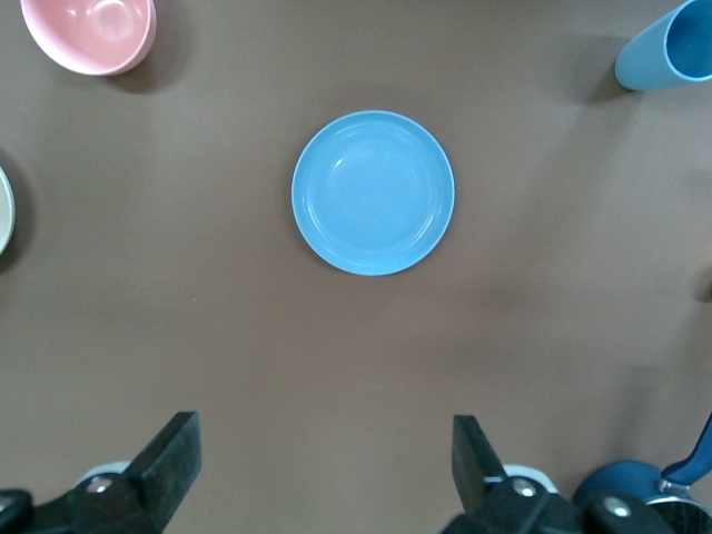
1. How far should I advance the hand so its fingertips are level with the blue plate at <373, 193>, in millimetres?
396 mm
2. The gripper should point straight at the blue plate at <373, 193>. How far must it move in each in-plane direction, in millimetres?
Right: 33 mm / up: 110 mm
